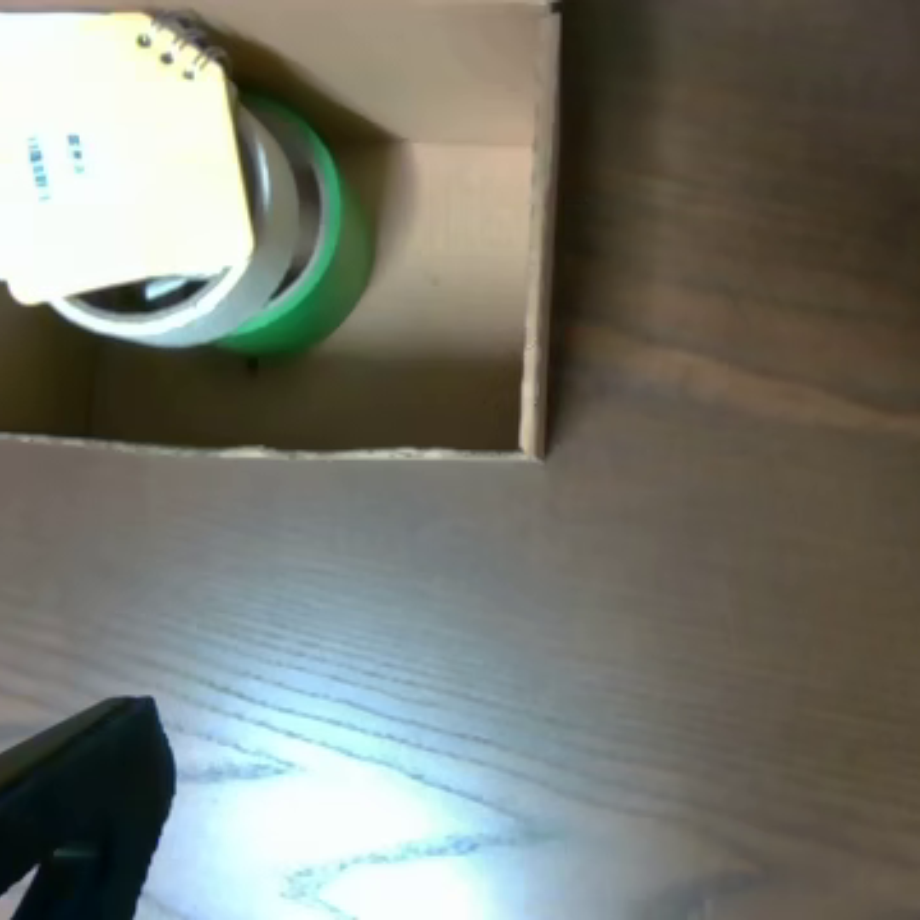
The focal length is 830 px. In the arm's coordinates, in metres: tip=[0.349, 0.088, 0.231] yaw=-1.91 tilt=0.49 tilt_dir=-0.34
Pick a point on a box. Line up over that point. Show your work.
Box: at (420, 77)
Spot straight below the gripper: (560, 582)
Gap right in the image ≈ -0.049 m
Gap up in the image ≈ 0.179 m
Image right, in the arm's axes = (cos(yaw), sin(yaw)) = (cos(-1.91), sin(-1.91)) = (-0.333, -0.943)
Image up, in the arm's axes = (-sin(yaw), cos(yaw)) = (0.943, -0.333)
Move = gap right · image right + gap up · image up = -0.049 · (-0.333, -0.943) + 0.179 · (0.943, -0.333) = (0.185, -0.013) m
New position = tip + move = (0.349, 0.088) + (0.185, -0.013) = (0.534, 0.075) m
Distance to move = √(0.185² + (-0.013)²) = 0.185 m
Lined up already (within 0.02 m)? 0.185 ≥ 0.02, so no
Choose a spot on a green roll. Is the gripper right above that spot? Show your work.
Green roll: at (313, 305)
Spot straight below the gripper: (560, 582)
Gap right in the image ≈ -0.090 m
Gap up in the image ≈ 0.103 m
Image right, in the arm's axes = (cos(yaw), sin(yaw)) = (cos(-1.91), sin(-1.91)) = (-0.333, -0.943)
Image up, in the arm's axes = (-sin(yaw), cos(yaw)) = (0.943, -0.333)
Move = gap right · image right + gap up · image up = -0.090 · (-0.333, -0.943) + 0.103 · (0.943, -0.333) = (0.127, 0.051) m
New position = tip + move = (0.349, 0.088) + (0.127, 0.051) = (0.476, 0.139) m
Distance to move = √(0.127² + 0.051²) = 0.137 m
Lined up (within 0.02 m)? 0.137 ≥ 0.02, so no
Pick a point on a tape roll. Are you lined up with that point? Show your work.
Tape roll: at (187, 323)
Spot straight below the gripper: (560, 582)
Gap right in the image ≈ -0.119 m
Gap up in the image ≈ 0.088 m
Image right, in the arm's axes = (cos(yaw), sin(yaw)) = (cos(-1.91), sin(-1.91)) = (-0.333, -0.943)
Image up, in the arm's axes = (-sin(yaw), cos(yaw)) = (0.943, -0.333)
Move = gap right · image right + gap up · image up = -0.119 · (-0.333, -0.943) + 0.088 · (0.943, -0.333) = (0.123, 0.083) m
New position = tip + move = (0.349, 0.088) + (0.123, 0.083) = (0.472, 0.171) m
Distance to move = √(0.123² + 0.083²) = 0.148 m
Lined up (within 0.02 m)? 0.148 ≥ 0.02, so no
